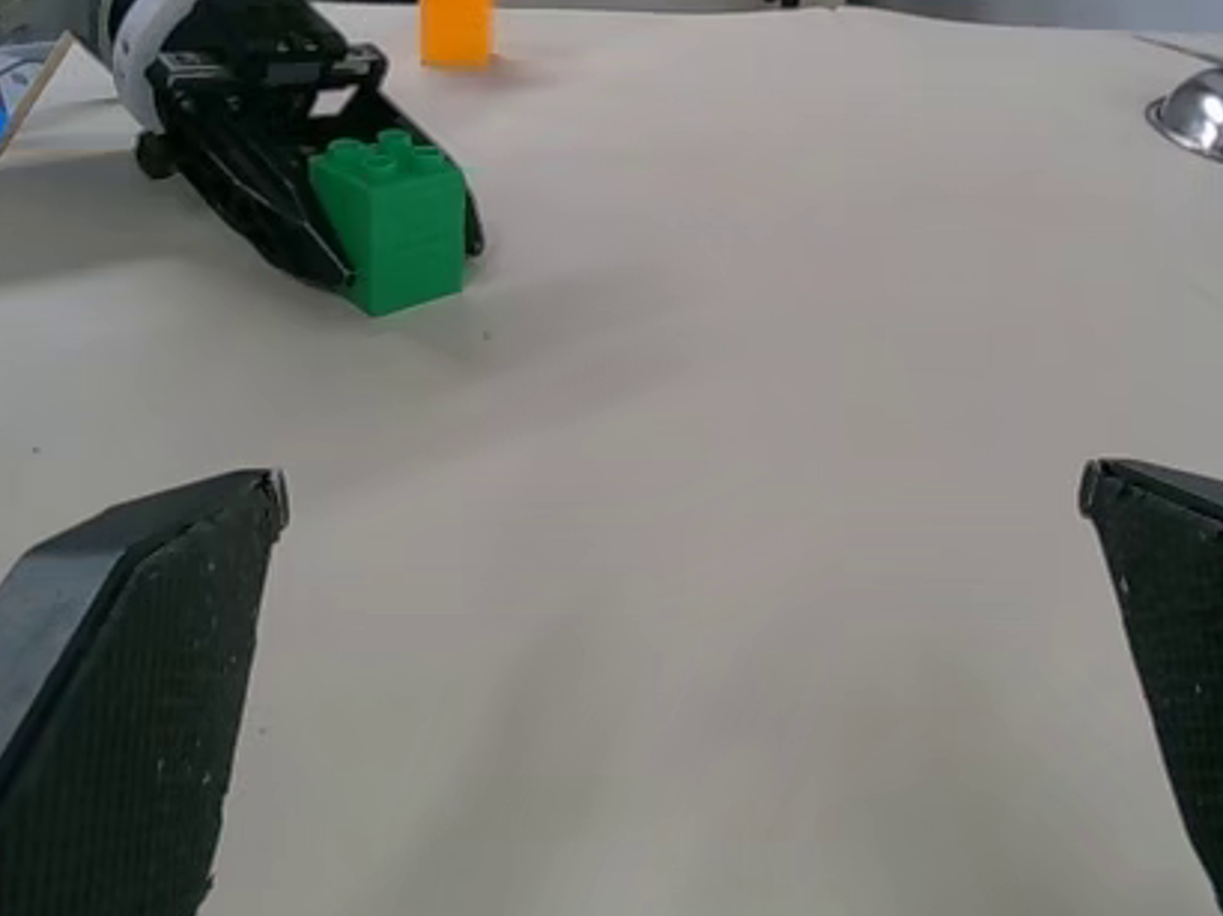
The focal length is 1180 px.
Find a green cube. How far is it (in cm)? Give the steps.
Location: (392, 195)
Endpoints: (376, 142), (422, 302)
Size in the image = √((422 − 376)² + (302 − 142)²) = 166 px
Actual size ≈ 4.7 cm
Distance = focal length × actual size / size in the image = 1180 × 4.7 / 166 = 33.4 cm
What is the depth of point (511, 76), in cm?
53.9
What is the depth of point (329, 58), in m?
0.371
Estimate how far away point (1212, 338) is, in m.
0.365
